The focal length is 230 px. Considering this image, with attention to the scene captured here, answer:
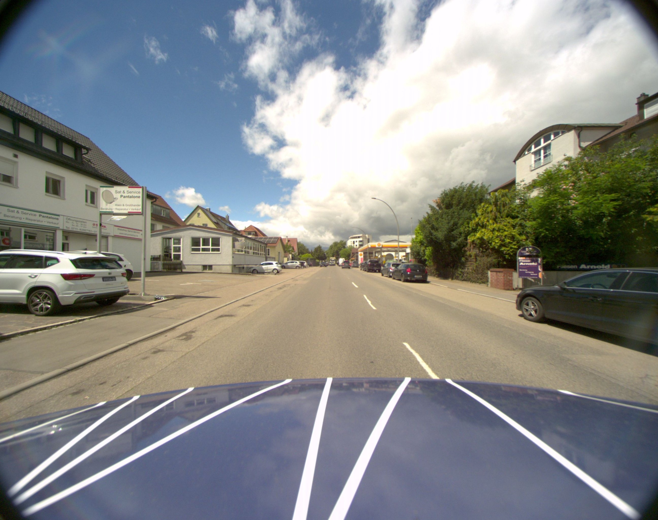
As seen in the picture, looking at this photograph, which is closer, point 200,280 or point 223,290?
point 223,290

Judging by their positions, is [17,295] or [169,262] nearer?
[17,295]

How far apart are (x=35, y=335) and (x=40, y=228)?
13.1 metres

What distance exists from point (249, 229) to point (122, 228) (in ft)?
158

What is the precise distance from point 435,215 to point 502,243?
738 cm

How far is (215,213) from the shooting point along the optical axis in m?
51.4

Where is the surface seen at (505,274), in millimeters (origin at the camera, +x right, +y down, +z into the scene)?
(9085, 608, 12015)

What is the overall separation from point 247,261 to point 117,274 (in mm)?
23624

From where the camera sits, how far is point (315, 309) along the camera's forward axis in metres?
7.97

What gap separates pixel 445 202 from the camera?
56.5ft

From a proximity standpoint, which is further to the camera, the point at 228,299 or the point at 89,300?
the point at 228,299

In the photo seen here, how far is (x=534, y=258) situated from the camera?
12.5m

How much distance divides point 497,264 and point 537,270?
1.67 metres

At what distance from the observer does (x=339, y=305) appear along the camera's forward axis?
8874mm

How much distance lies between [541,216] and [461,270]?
550 cm

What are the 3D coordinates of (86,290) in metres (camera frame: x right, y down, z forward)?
(-6.32, 0.72, 5.99)

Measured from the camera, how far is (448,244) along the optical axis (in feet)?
53.0

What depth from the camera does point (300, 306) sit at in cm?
878

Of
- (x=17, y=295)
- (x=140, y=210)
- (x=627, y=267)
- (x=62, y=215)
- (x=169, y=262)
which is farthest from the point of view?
(x=169, y=262)

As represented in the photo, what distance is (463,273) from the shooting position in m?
15.7

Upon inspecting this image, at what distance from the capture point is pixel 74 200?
1439 cm

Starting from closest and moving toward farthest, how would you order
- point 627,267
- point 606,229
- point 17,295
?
point 17,295, point 606,229, point 627,267

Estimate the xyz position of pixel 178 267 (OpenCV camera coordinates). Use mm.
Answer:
(-14705, 474, 22359)
